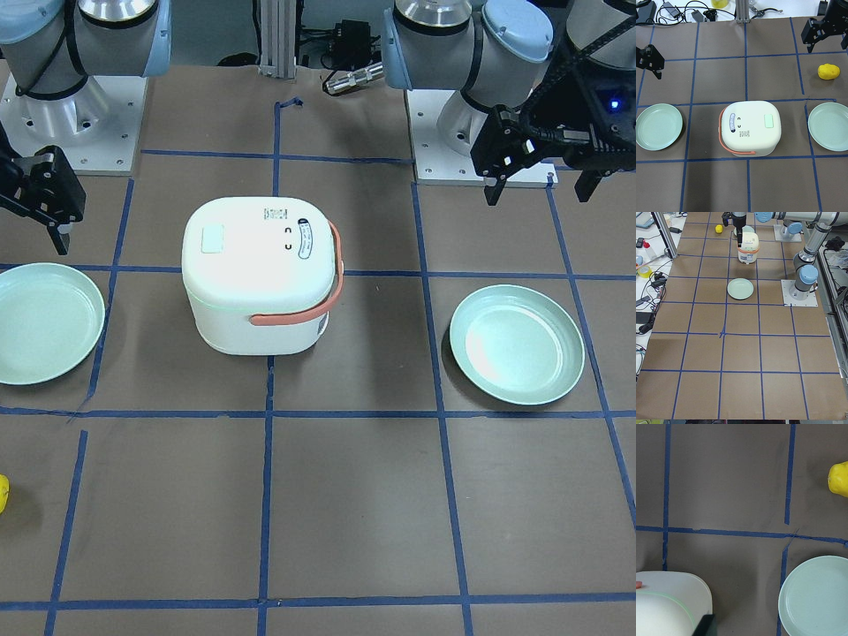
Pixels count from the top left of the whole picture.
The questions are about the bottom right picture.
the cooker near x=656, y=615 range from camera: 309 millimeters.
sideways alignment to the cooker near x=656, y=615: Left 160 millimeters.
